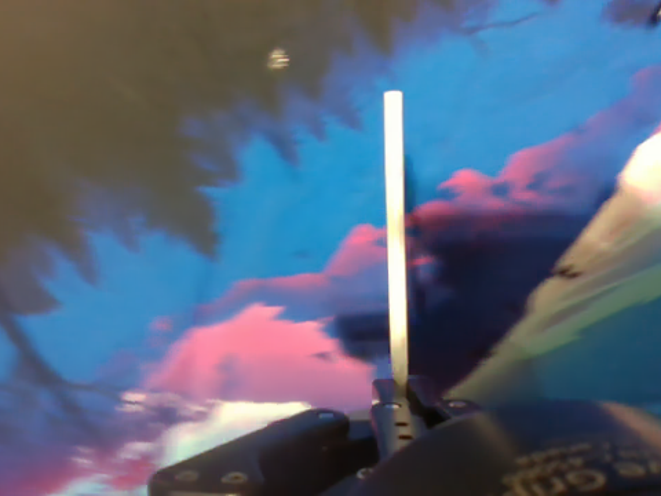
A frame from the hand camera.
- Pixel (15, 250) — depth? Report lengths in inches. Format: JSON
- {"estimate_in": 16.7}
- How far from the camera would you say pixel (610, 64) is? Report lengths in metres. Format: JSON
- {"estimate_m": 0.409}
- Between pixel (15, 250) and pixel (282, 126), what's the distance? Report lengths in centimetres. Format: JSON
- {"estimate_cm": 20.5}
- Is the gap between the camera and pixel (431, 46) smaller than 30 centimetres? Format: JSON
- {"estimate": false}
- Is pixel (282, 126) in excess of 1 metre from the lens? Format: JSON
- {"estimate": false}
